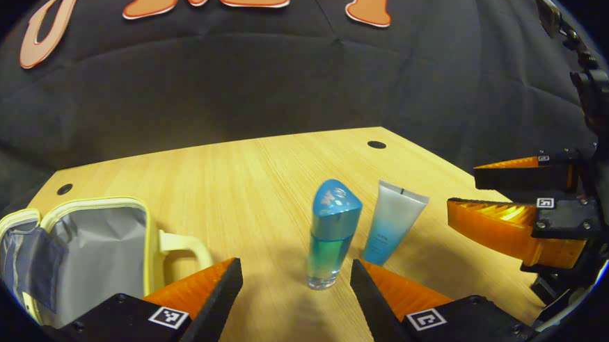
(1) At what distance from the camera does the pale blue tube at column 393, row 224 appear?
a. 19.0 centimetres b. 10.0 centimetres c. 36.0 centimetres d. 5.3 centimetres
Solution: a.
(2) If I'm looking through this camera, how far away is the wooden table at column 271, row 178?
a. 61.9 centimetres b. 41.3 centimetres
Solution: b.
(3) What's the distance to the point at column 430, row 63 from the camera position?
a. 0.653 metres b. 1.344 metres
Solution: a.
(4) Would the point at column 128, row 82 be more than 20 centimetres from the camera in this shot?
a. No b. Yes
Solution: b.
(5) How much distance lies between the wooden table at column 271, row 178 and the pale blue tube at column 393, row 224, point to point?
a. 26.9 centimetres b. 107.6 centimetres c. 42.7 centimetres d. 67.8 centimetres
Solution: a.
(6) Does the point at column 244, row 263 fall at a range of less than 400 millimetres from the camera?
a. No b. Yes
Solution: b.
